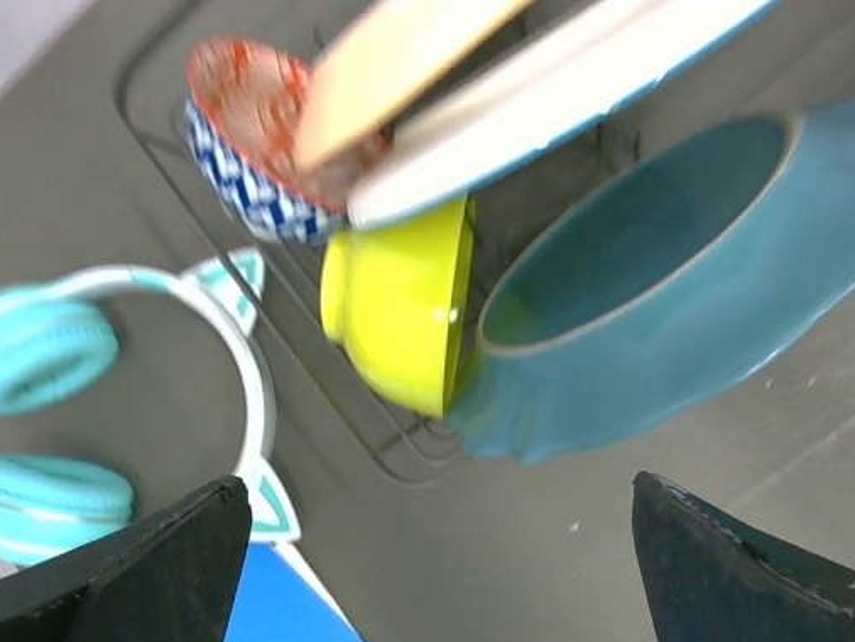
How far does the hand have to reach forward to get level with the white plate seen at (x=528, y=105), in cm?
11.8

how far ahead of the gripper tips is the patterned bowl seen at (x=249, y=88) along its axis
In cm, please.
25.6

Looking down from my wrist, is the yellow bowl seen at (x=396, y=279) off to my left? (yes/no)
yes

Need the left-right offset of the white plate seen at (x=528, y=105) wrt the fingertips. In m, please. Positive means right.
0.027

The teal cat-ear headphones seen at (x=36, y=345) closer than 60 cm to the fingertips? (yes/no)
yes

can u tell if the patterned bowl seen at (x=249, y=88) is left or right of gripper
left

